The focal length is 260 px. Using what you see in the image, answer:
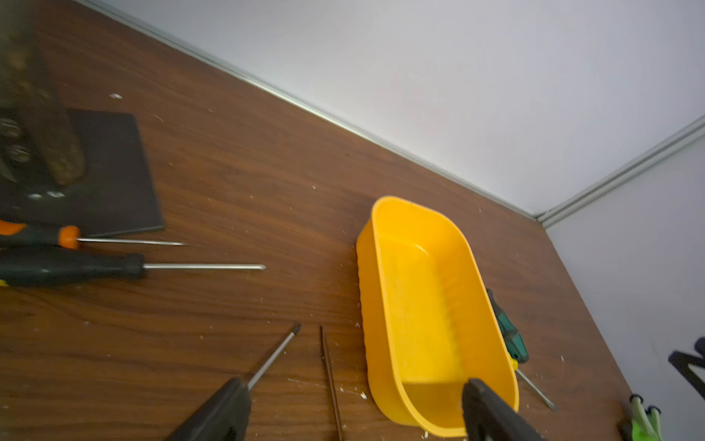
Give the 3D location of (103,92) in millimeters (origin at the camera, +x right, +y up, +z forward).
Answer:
(-282, 134, 299)

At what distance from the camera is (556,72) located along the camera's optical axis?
0.473 meters

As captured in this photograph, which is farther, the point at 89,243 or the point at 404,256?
the point at 404,256

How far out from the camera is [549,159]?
0.620 meters

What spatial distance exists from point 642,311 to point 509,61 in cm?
59.0

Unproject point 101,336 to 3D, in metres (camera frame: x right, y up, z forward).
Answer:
(-0.186, -0.080, 0.185)

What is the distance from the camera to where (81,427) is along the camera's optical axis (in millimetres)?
157

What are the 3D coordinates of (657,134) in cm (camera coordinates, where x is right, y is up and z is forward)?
(67.6, 17.8, 58.2)

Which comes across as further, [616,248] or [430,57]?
[616,248]

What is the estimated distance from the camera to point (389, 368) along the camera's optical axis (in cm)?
21.4

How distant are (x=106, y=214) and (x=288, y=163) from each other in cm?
21.0

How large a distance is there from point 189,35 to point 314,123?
0.222 m

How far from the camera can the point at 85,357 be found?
0.578ft

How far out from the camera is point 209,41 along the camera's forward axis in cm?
42.4

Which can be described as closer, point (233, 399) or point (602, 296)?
point (233, 399)

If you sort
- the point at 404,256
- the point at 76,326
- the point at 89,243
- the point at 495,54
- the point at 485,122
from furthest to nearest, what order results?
1. the point at 485,122
2. the point at 495,54
3. the point at 404,256
4. the point at 89,243
5. the point at 76,326

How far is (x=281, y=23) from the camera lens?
41.1cm

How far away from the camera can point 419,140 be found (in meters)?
0.566

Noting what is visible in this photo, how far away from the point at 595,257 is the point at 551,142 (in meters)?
0.322

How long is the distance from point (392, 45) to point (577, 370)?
622mm

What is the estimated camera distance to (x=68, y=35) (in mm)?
319

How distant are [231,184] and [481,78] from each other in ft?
1.498

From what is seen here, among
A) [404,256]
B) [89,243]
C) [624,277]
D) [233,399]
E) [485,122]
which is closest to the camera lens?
[233,399]
